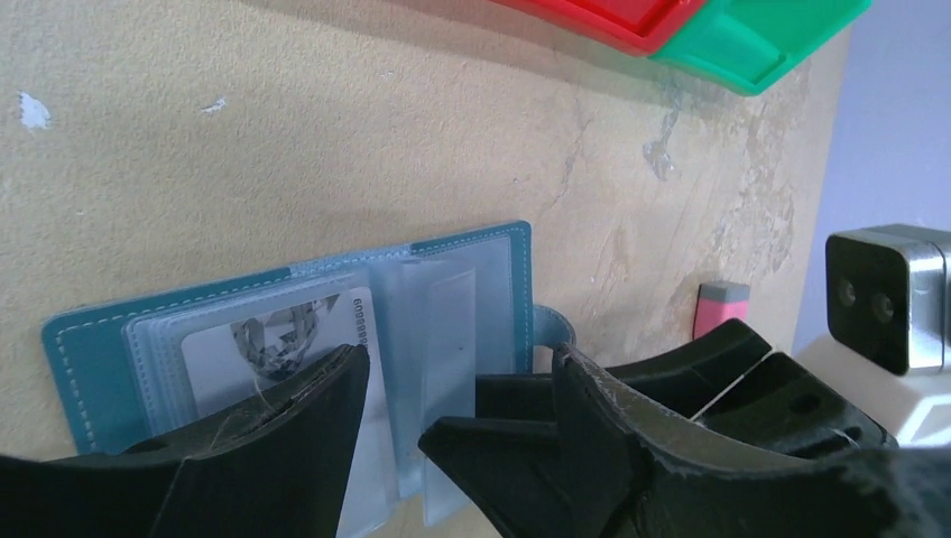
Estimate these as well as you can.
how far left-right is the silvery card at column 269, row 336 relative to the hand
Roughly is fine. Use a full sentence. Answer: The left/right gap between the gripper fingers and the silvery card at column 269, row 336 measures 5 cm left.
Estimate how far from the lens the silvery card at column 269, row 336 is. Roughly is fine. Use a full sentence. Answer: The camera's distance to the silvery card at column 269, row 336 comes out to 14 cm.
